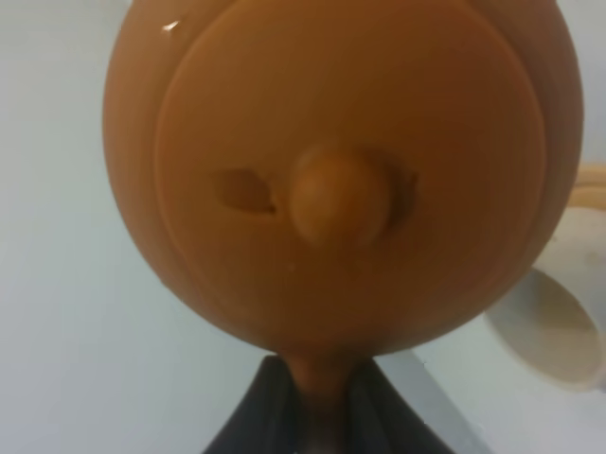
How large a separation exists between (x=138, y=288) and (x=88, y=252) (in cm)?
4.1

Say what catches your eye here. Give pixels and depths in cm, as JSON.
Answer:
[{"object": "white cup", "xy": [554, 317], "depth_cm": 19.4}]

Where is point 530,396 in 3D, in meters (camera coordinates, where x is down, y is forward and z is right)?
(0.078, 0.273, 0.105)

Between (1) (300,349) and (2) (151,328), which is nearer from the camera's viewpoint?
(1) (300,349)

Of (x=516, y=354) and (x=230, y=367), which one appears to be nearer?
(x=516, y=354)

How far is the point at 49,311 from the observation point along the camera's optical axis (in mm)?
375

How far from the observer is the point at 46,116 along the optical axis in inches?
15.54

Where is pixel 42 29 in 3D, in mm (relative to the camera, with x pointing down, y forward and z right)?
(-141, 405, -186)

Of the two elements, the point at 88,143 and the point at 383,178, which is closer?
the point at 383,178

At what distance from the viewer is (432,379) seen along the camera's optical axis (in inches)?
13.55

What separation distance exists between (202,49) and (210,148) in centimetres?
1.4

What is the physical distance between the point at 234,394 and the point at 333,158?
31.8 centimetres

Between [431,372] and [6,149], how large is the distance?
1.021 feet

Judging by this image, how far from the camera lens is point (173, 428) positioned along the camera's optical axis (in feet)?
1.209

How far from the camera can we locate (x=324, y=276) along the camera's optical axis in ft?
0.297

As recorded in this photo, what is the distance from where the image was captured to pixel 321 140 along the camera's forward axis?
0.081 m

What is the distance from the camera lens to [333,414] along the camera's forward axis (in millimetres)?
100

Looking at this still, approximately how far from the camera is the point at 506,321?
0.205 meters
